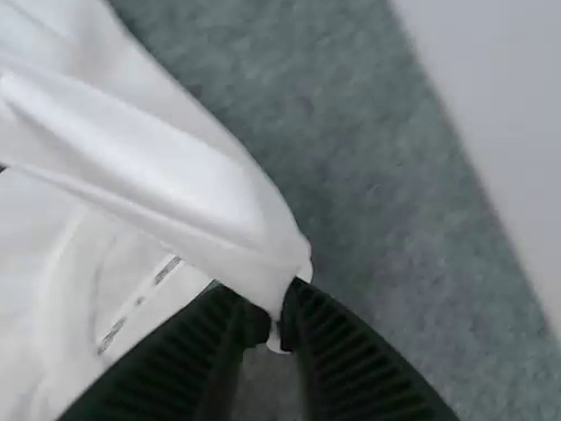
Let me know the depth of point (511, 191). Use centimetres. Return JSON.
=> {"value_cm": 36.2}
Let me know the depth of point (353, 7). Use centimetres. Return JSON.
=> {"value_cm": 30.5}
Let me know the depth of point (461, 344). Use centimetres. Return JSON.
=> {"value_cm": 37.6}
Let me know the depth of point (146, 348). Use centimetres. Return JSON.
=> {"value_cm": 9.9}
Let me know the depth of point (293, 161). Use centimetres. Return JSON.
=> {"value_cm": 29.1}
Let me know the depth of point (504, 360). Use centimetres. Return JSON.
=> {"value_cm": 40.3}
